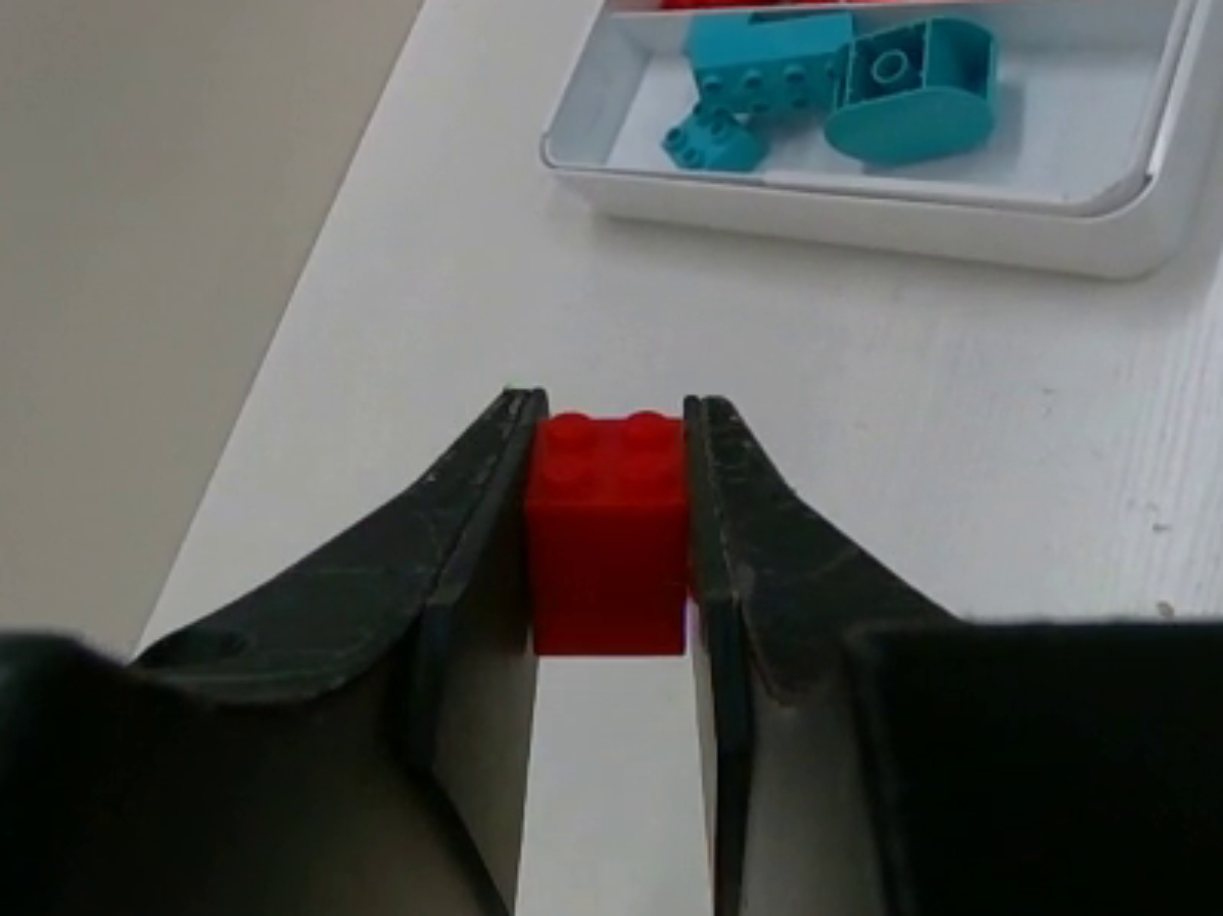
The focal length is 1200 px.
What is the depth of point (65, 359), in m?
0.57
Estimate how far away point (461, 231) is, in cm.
60.4
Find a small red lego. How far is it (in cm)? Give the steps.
Location: (602, 546)
Opposite edges: (604, 422), (611, 658)
Span in the image = sqrt((611 - 604)^2 + (658 - 422)^2) = 236 px
Physical span: about 2.4 cm
Depth = focal length * physical span / span in the image = 1200 * 2.4 / 236 = 12.2 cm
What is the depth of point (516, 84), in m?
0.63
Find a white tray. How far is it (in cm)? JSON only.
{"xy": [1193, 170], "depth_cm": 38.5}
